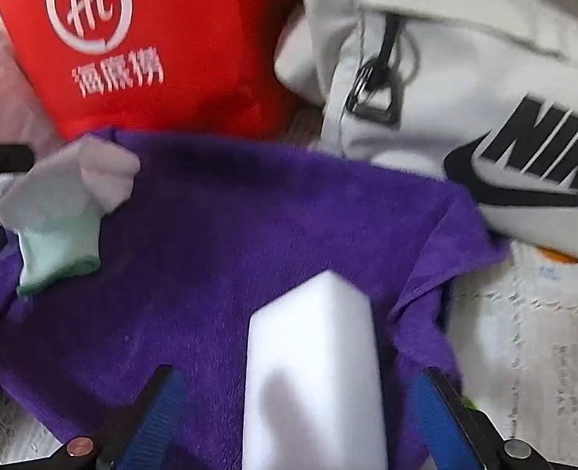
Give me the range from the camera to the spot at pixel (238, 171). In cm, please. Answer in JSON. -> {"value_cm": 26.1}
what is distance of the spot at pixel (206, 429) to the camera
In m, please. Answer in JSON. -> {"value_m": 0.158}
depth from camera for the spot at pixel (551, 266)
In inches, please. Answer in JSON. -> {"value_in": 7.8}
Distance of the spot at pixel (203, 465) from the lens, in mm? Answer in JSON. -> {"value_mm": 143}
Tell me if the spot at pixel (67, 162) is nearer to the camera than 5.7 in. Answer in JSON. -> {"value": false}
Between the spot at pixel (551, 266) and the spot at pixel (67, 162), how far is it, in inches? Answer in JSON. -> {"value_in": 12.7}
